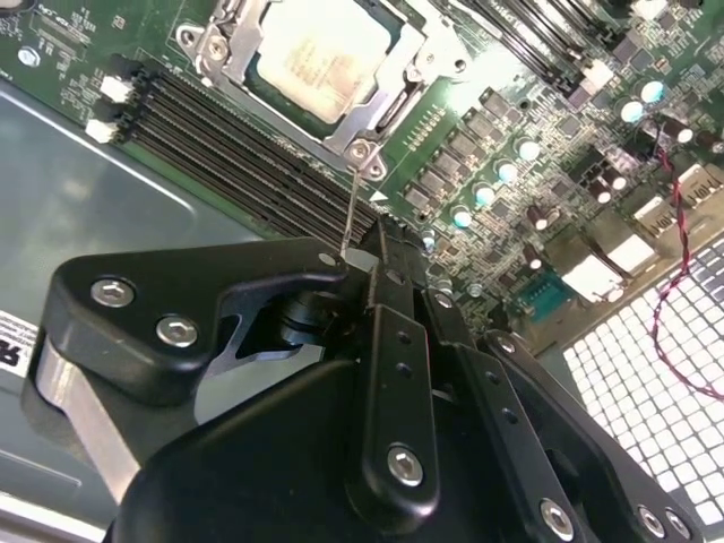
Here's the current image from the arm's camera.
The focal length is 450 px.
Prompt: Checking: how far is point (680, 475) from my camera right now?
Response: ~14.4 cm.

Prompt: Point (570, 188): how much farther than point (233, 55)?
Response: ~2.9 cm.

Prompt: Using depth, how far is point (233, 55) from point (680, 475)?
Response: ~21.8 cm.

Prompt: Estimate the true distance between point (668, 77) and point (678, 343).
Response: ~10.5 cm.

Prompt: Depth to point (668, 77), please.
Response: ~17.7 cm.

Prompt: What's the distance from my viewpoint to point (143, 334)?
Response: ~6.6 cm.

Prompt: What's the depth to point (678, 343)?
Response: ~16.7 cm.

